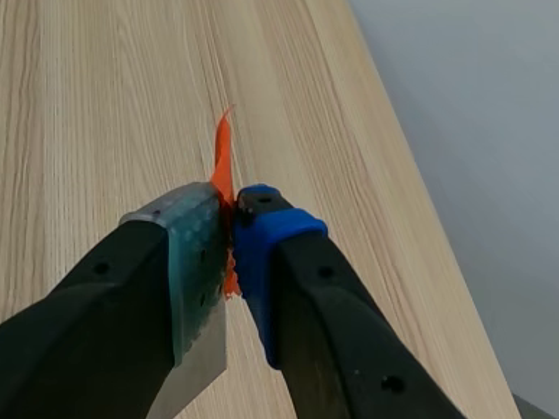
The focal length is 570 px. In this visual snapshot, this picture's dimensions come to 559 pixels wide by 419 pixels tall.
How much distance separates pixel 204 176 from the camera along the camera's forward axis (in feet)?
1.718

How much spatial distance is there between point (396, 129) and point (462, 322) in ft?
0.779

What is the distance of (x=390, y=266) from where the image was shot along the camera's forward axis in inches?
21.58

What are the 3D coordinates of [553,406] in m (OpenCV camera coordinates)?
(0.627, 0.451, 1.289)

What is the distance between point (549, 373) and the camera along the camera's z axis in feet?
3.966

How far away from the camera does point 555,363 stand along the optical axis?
1.178 m

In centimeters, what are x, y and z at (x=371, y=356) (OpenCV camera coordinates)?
(1.2, 1.8, 7.1)

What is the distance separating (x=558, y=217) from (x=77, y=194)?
2.499 feet

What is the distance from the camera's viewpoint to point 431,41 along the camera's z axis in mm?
781

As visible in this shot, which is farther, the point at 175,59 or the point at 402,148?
the point at 402,148

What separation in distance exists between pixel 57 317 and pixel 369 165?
0.552m

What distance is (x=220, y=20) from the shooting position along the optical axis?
646 millimetres

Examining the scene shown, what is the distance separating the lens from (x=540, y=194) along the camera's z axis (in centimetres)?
89.2

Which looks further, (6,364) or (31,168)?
(31,168)

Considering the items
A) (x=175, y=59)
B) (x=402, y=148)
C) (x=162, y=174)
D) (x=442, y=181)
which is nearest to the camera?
(x=162, y=174)

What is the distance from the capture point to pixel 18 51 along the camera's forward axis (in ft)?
1.705

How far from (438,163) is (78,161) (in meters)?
0.620
